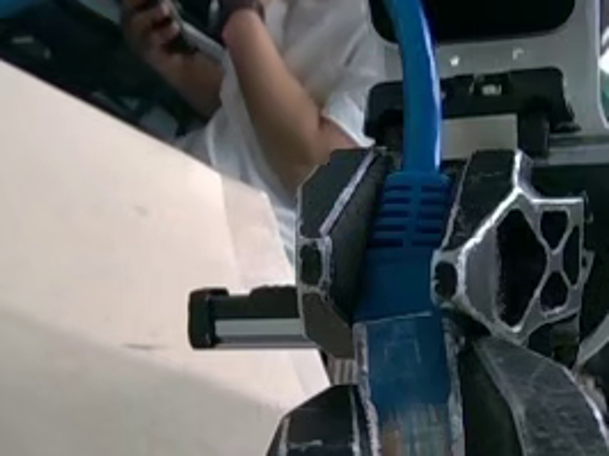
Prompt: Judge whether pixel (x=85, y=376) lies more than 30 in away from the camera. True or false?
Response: false

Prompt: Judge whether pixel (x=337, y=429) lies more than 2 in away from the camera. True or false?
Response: true

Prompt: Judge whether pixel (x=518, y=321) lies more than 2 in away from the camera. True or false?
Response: true

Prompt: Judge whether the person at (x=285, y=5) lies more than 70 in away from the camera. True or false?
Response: false

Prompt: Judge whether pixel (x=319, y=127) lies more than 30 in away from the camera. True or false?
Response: true

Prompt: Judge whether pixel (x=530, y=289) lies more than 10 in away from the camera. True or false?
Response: false

